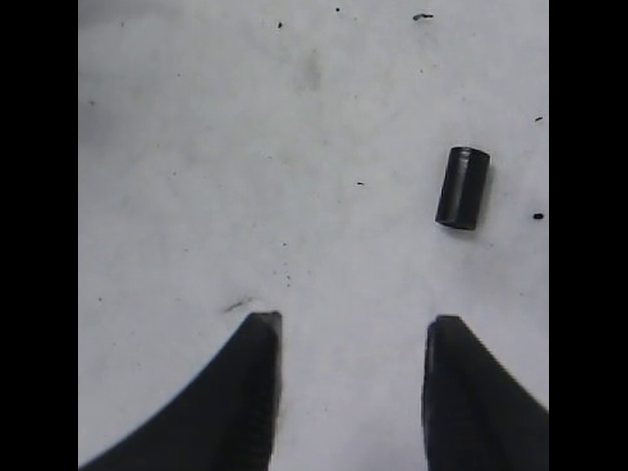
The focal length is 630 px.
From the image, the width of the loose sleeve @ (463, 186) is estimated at 1.9 centimetres.
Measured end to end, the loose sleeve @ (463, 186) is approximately 3.6 centimetres.
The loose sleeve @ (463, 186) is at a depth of 27.3 centimetres.
